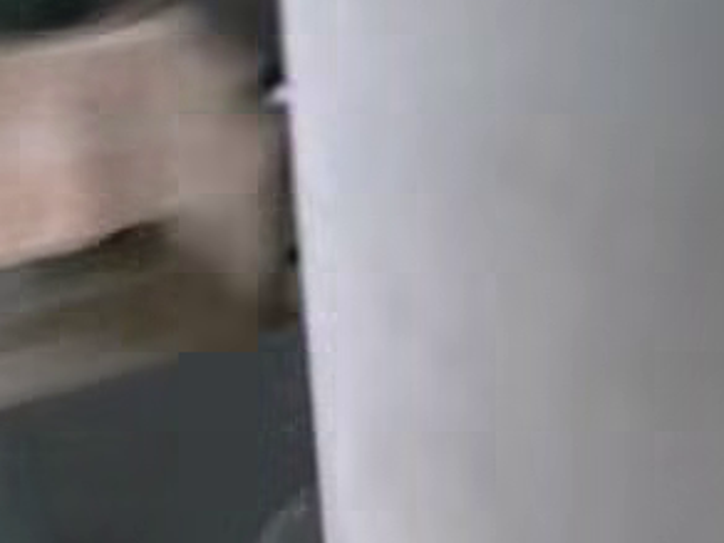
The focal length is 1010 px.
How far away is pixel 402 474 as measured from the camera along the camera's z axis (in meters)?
0.054

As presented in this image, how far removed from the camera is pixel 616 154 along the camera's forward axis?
4.2 cm

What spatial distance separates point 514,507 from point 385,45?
0.023 metres

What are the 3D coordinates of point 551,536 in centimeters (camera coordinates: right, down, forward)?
(1.0, 1.4, 5.0)

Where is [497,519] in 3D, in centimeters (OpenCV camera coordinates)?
(0.7, 1.3, 5.1)

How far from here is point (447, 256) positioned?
1.88 inches

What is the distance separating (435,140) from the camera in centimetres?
4.6

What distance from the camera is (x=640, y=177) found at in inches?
1.65

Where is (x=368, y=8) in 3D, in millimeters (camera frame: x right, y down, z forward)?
(0, -12, 47)

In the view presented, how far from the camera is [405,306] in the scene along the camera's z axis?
0.050 metres

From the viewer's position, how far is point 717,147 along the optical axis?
0.041 meters

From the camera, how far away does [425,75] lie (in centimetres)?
4.6

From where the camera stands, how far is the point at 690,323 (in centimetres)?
4.3

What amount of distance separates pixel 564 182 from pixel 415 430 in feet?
0.054
